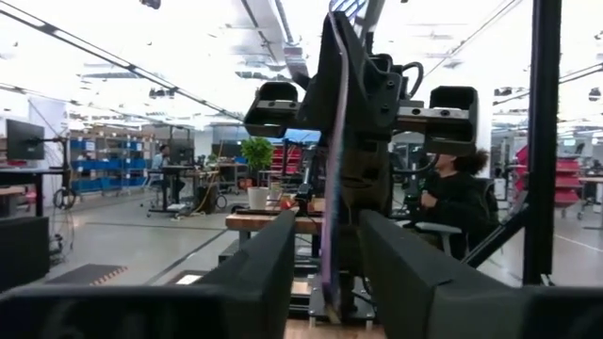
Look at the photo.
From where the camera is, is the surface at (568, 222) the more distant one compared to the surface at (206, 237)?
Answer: Yes
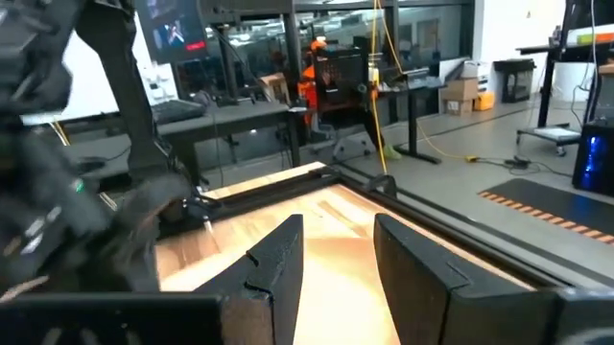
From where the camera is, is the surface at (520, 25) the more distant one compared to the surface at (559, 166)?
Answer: Yes
